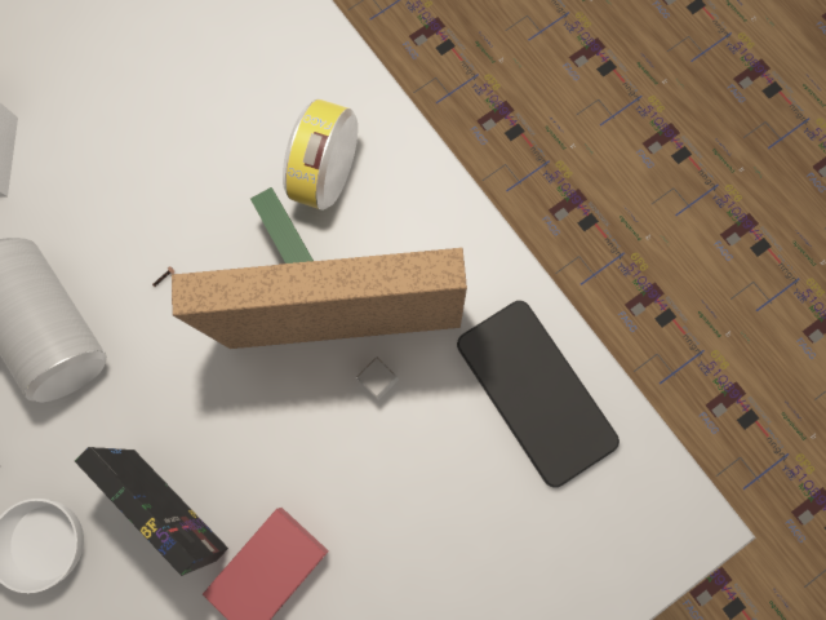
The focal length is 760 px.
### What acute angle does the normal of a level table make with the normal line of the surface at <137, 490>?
89°.

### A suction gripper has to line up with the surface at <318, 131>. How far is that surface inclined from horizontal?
4°.

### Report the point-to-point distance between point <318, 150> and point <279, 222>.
2.7 in.

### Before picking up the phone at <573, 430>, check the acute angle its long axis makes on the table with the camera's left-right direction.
58°.

